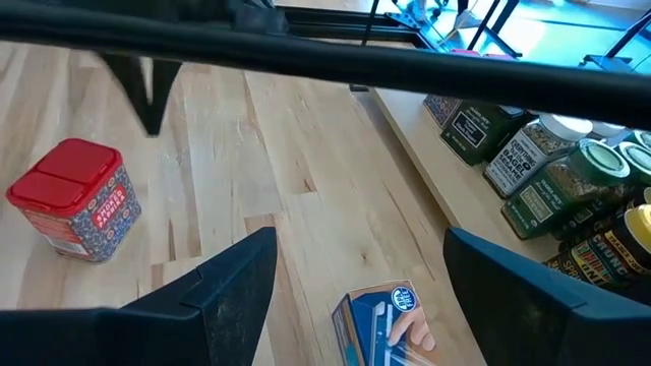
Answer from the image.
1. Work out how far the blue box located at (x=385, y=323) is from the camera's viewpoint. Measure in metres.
Approximately 0.243 metres.
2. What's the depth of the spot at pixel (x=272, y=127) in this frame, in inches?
Approximately 17.0 inches.
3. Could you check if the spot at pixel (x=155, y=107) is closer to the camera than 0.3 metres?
Yes.
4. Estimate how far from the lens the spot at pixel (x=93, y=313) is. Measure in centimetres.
Approximately 3.5 centimetres.
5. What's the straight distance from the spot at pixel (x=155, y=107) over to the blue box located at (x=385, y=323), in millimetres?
Approximately 233 millimetres.
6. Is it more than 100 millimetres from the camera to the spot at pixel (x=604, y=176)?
Yes.
